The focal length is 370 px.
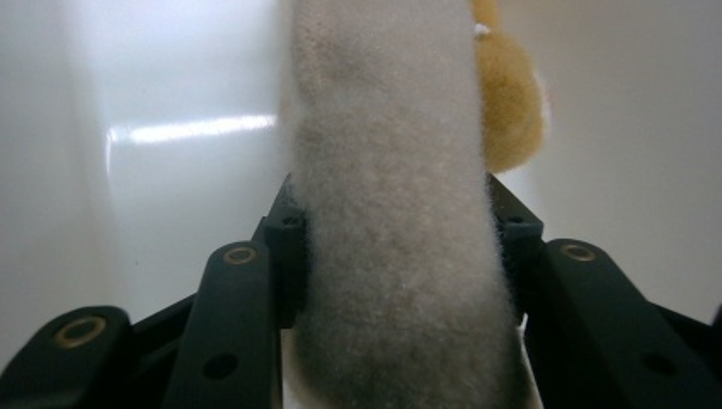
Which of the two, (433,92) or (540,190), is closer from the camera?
(433,92)

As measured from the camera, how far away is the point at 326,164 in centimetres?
8.0

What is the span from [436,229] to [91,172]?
12.8 centimetres

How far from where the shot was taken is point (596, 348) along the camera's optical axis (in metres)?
0.053

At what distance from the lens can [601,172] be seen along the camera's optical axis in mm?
200

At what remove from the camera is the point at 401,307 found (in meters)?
0.068

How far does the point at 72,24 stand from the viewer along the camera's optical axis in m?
0.138

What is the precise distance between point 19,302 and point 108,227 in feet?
0.110

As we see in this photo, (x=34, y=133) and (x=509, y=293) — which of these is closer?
(x=509, y=293)

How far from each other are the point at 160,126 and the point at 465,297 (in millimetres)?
130

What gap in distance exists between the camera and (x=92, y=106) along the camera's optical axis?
13.6 cm

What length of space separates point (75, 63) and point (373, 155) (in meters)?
0.131

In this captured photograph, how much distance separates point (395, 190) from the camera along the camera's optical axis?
0.075 metres

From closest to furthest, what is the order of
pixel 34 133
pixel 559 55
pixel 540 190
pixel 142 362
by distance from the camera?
pixel 142 362
pixel 34 133
pixel 540 190
pixel 559 55

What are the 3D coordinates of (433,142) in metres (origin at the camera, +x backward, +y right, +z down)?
(-0.079, 0.016, -0.013)

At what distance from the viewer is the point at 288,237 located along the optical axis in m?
0.079

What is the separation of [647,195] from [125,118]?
261 millimetres

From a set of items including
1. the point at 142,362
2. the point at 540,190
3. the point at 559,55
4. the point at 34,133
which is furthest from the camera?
the point at 559,55

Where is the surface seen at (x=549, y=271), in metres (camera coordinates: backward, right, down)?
(-0.072, 0.037, 0.013)

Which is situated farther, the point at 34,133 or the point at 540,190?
the point at 540,190

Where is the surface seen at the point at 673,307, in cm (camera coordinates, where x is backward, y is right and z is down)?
(-19.4, 16.7, 5.5)

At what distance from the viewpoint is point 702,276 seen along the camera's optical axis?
203 mm

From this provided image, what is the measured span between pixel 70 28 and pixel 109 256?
0.088 m
